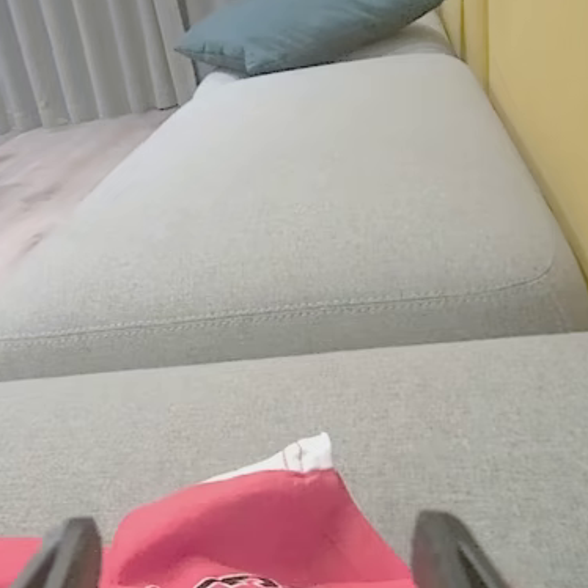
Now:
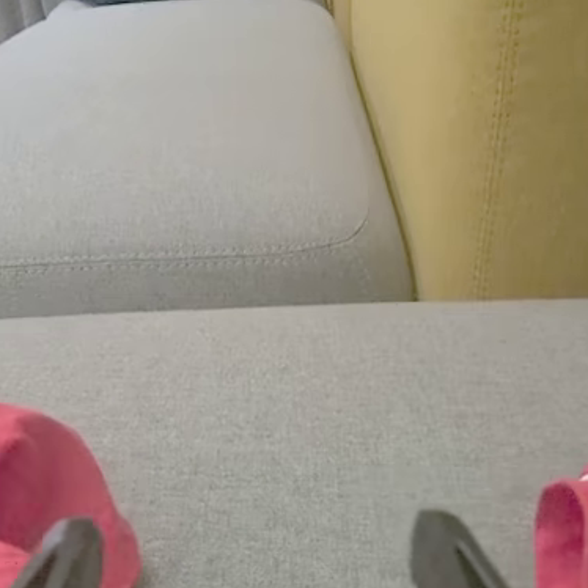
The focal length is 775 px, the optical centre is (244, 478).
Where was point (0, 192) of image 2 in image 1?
[220, 252]
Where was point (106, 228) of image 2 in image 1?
[320, 278]
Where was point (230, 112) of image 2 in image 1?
[407, 168]
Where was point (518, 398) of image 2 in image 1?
out of view
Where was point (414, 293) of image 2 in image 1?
out of view
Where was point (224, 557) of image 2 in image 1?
[543, 531]
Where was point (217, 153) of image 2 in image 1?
[407, 206]
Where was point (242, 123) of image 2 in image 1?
[421, 177]
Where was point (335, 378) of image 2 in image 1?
out of view
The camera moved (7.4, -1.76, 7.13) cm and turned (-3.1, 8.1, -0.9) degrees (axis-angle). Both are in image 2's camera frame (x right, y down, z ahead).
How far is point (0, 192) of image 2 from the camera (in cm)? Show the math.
Same point in image 1: (220, 252)
Lens distortion: small
With the camera's turn undone = (220, 252) rotated by (3.1, -8.1, 0.9) degrees = (112, 201)
Parallax in x = 112 − 0 = 112 px
Pixels from centre = 112 − 244 = -132 px
Depth = (focal length × move right − pixels from centre × move ahead) ÷ parallax = (775 × 7.4 − (-132) × 7.13) ÷ 112 = (5735 − (-941.16)) ÷ 112 = 6676.16 ÷ 112 = 59.6 cm
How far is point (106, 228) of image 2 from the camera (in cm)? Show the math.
Same point in image 1: (320, 278)
Lens distortion: small
With the camera's turn undone = (320, 278) rotated by (3.1, -8.1, 0.9) degrees = (214, 234)
Parallax in x = 214 − 106 = 108 px
Pixels from centre = 214 − 244 = -30 px
Depth = (focal length × move right − pixels from centre × move ahead) ÷ parallax = (775 × 7.4 − (-30) × 7.13) ÷ 108 = (5735 − (-213.9)) ÷ 108 = 5948.9 ÷ 108 = 55.1 cm
